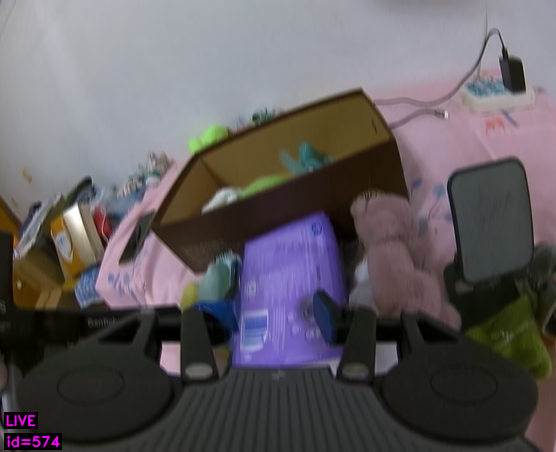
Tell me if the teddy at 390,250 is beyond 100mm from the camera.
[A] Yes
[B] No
[A] Yes
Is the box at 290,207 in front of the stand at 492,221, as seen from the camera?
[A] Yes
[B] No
[B] No
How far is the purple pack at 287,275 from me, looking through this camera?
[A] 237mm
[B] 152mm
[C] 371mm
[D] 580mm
[A] 237mm
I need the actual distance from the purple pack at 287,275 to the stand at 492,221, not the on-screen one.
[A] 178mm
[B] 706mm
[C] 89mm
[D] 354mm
[A] 178mm
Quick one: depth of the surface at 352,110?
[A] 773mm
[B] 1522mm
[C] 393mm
[C] 393mm
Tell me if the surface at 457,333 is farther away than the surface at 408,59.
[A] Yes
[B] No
[B] No
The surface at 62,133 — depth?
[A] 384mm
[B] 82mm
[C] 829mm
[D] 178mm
[C] 829mm
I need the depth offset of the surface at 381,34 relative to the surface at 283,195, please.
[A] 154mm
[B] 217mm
[B] 217mm
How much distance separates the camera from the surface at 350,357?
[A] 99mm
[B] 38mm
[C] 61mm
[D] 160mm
[C] 61mm
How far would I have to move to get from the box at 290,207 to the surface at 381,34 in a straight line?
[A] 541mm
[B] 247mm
[A] 541mm
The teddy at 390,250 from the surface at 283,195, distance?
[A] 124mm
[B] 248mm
[A] 124mm
